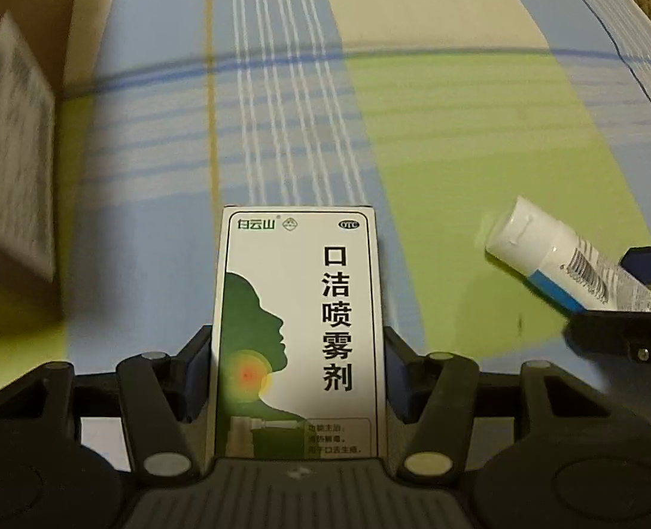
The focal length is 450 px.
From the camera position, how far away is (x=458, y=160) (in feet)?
0.656

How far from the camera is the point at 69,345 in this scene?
15.6cm

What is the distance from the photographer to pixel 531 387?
7.9 cm

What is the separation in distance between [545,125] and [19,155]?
25.2cm

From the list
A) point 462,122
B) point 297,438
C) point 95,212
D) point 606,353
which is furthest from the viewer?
point 462,122

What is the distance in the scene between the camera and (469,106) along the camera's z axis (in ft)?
0.698

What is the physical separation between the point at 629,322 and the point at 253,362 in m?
0.128

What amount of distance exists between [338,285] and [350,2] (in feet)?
0.651

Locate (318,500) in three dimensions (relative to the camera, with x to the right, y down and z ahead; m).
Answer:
(-0.001, 0.033, 0.056)

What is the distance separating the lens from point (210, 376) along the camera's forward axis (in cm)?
11.6

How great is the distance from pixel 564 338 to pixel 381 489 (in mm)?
146

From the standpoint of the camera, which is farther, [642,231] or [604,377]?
[642,231]

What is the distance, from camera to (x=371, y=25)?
0.231 metres

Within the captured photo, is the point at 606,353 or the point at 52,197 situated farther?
the point at 52,197

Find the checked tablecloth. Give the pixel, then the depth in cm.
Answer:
(431, 100), 21.2 cm

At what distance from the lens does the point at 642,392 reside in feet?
0.528

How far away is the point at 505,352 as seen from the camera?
16.7 cm

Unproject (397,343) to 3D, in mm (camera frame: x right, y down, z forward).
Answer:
(19, 21, 118)
